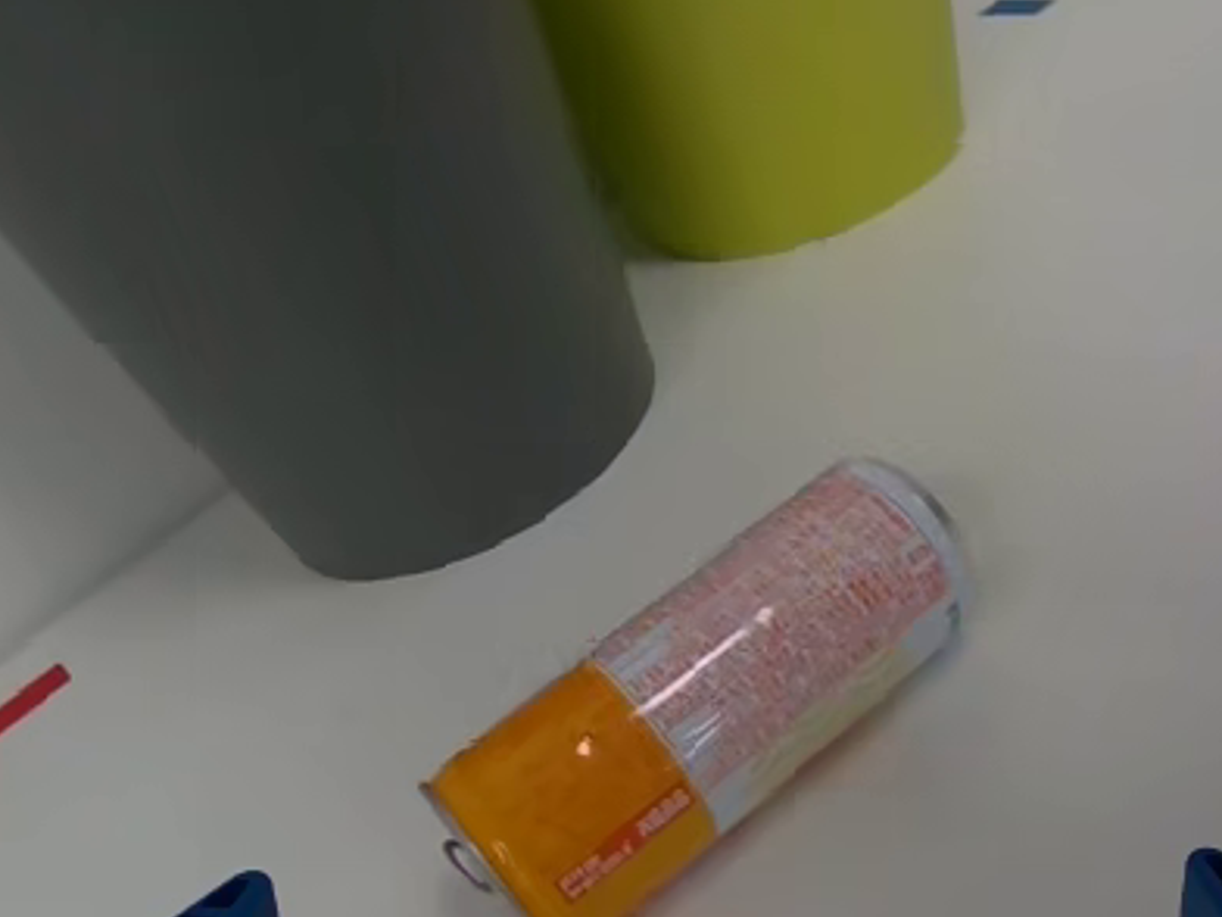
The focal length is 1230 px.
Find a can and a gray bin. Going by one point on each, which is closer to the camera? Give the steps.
Can: pixel (702, 706), depth ≈ 26.5 cm
Gray bin: pixel (325, 173), depth ≈ 33.3 cm
Depths: 26.5 < 33.3
Answer: can
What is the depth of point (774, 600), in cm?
27.6
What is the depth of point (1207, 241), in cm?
41.5
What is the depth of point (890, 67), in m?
0.482
